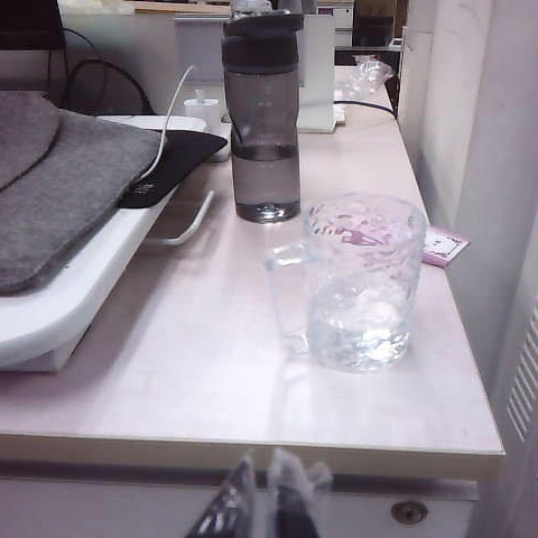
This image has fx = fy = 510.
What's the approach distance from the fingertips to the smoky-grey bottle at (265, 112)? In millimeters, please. 424 millimeters
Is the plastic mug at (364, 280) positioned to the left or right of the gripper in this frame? right
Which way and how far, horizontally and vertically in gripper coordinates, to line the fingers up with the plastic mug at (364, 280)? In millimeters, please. right: 40 millimeters, then down: 71 millimeters
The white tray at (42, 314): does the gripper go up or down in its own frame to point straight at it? down
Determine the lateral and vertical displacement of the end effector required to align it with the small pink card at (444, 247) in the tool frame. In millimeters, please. right: 131 millimeters, then down: 131 millimeters
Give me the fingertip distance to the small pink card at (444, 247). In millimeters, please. 407 millimeters
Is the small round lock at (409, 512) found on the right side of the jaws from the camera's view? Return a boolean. true
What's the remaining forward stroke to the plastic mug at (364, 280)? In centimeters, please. 19.5 centimeters
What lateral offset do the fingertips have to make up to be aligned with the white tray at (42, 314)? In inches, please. left: 5.8 inches
